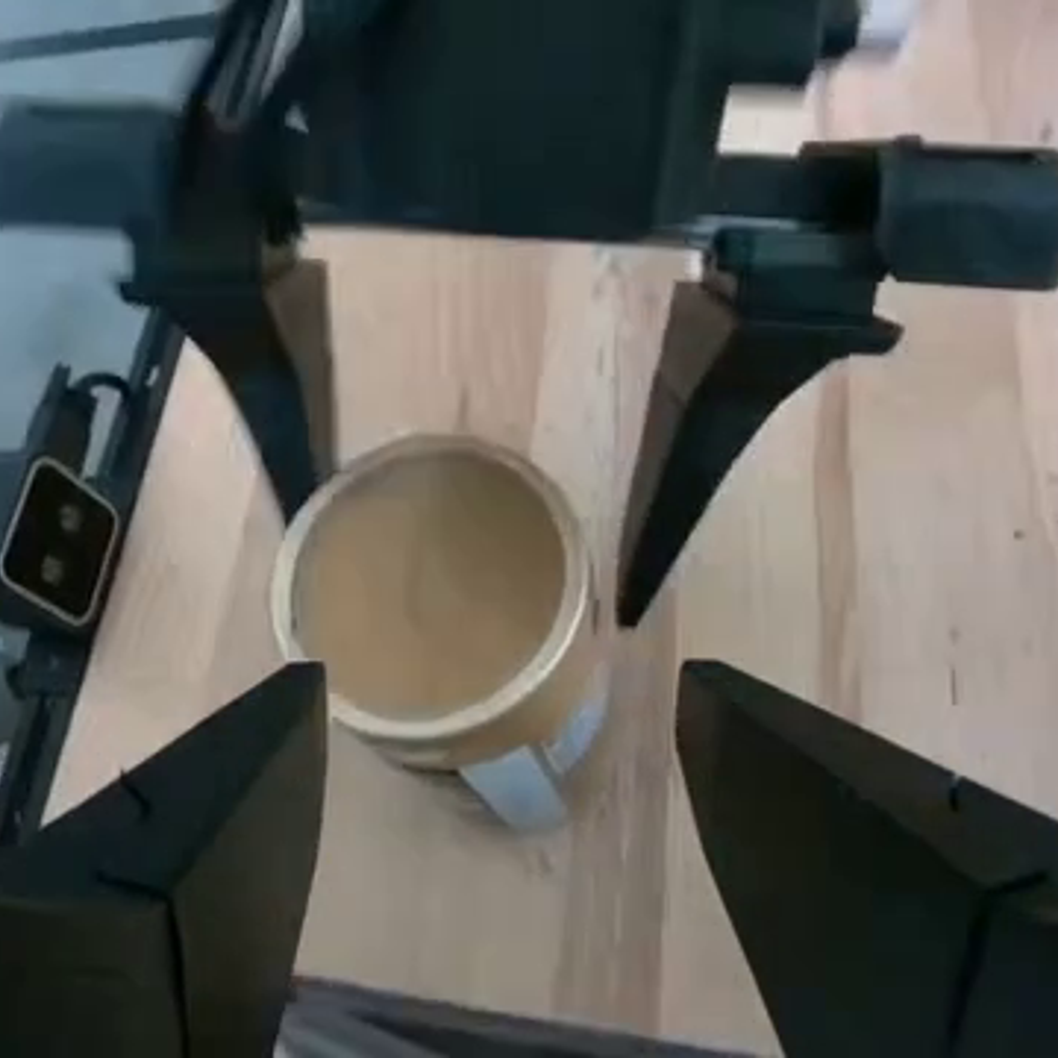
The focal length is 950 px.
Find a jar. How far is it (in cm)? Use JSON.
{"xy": [448, 618], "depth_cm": 17.5}
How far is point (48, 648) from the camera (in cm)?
31.5
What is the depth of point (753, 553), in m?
0.271
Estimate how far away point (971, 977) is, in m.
0.059
